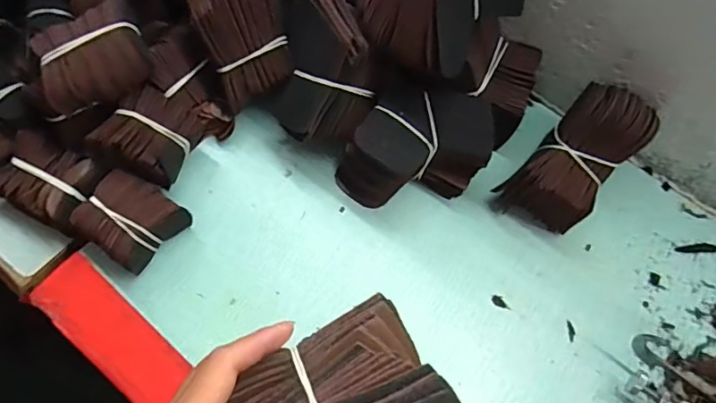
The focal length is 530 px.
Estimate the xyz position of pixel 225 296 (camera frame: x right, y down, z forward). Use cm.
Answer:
(-13.4, 9.5, 53.1)

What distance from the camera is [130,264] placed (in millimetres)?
491

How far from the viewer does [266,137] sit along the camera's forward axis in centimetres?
60.5

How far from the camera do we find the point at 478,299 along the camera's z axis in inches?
21.55

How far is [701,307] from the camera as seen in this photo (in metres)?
0.562

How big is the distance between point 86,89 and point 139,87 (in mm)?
52

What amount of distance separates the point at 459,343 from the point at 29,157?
47.4 centimetres

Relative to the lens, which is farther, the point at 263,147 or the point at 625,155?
the point at 263,147

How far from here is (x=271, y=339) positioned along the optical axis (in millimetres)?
277

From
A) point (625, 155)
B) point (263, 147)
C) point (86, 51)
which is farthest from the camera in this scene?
point (263, 147)

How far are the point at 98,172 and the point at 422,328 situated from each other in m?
0.360

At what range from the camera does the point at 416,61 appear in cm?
46.9

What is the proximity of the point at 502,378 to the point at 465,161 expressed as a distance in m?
0.215

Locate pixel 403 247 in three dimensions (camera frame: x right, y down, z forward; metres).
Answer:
(0.048, 0.048, 0.564)

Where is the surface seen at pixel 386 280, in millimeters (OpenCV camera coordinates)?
(29, 80, 548)

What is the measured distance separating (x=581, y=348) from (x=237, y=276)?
1.145ft

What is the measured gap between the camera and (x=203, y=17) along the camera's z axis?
51.0 cm

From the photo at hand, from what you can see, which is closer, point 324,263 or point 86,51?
point 86,51

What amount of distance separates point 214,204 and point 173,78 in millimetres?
141

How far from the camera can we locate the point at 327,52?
506 millimetres

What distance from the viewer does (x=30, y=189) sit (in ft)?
1.702

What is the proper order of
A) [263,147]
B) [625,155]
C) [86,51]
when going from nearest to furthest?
[86,51] < [625,155] < [263,147]

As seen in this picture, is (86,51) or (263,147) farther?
(263,147)
